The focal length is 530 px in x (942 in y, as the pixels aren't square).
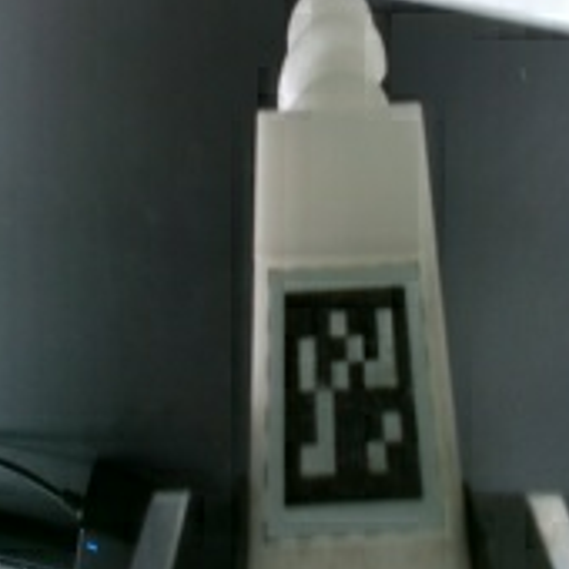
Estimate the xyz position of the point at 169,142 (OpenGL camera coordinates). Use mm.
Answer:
(-60, 42, -278)

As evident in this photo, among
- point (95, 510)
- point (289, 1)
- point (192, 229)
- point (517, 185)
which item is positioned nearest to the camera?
point (289, 1)

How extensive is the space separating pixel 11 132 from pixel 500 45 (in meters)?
0.246

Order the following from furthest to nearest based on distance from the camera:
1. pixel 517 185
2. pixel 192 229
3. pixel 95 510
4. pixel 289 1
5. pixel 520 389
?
pixel 95 510 → pixel 520 389 → pixel 192 229 → pixel 517 185 → pixel 289 1

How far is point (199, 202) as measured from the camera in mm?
294

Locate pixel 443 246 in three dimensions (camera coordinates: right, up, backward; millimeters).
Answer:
(89, 12, -292)

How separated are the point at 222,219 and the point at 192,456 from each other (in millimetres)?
143

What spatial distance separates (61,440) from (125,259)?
5.23 inches

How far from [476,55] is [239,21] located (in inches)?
4.36

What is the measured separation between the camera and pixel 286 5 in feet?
0.779

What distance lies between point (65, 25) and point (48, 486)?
0.820 feet

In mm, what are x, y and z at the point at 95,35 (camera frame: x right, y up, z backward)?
(-89, 67, -255)

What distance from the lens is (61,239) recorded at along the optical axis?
315 millimetres

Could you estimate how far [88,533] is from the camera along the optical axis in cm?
40.4

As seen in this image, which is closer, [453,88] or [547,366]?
[453,88]

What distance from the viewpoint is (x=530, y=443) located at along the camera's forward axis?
1.193 ft

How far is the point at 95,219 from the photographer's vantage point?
0.306 m

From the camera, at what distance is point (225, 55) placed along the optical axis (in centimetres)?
25.2

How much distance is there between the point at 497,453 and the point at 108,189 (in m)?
0.276

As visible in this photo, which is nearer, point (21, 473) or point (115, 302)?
point (115, 302)

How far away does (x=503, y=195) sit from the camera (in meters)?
0.274

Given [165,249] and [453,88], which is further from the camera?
[165,249]

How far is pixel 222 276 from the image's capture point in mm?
317
